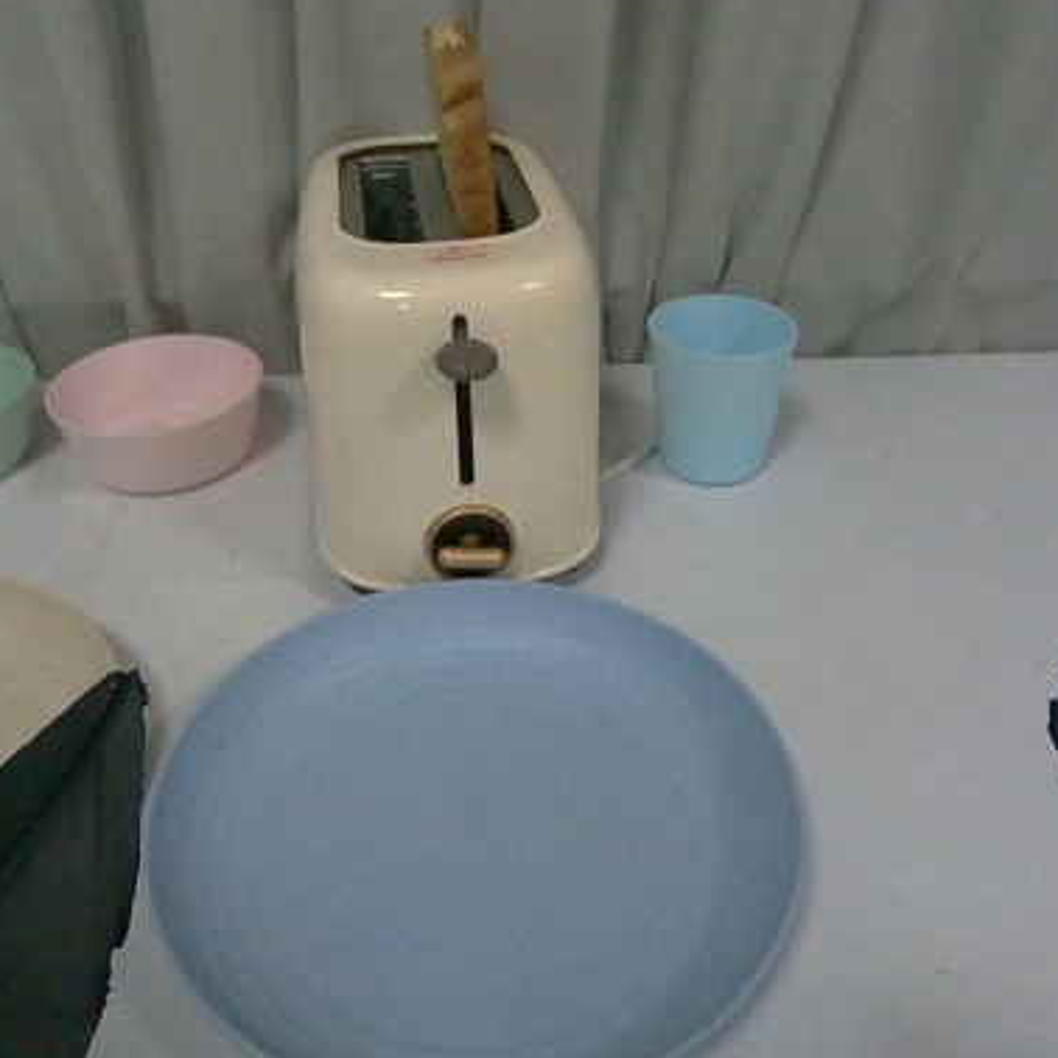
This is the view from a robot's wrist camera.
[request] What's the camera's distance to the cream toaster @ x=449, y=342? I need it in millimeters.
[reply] 439 millimeters
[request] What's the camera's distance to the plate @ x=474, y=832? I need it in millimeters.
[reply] 399 millimeters
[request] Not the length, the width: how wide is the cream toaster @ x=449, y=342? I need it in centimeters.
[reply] 12.6 centimeters
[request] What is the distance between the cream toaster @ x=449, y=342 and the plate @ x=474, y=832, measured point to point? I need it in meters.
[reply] 0.183 meters
